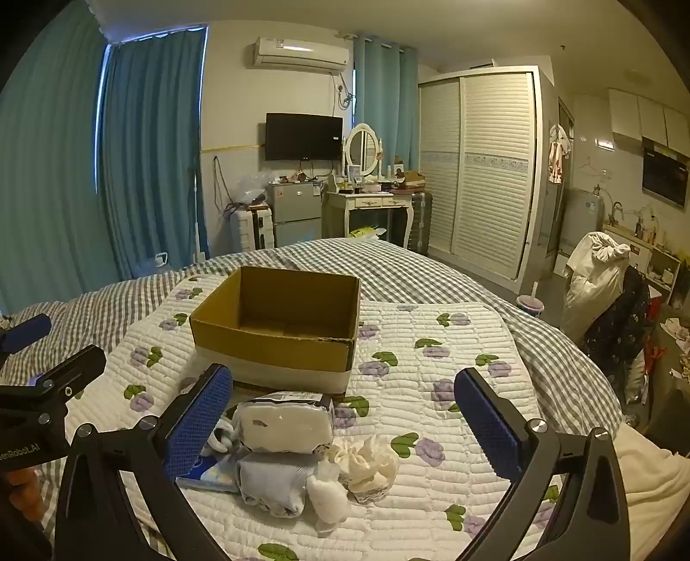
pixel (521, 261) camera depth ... 1.95 m
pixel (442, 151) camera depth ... 2.42 m
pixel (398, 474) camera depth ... 0.23 m
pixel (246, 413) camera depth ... 0.21 m
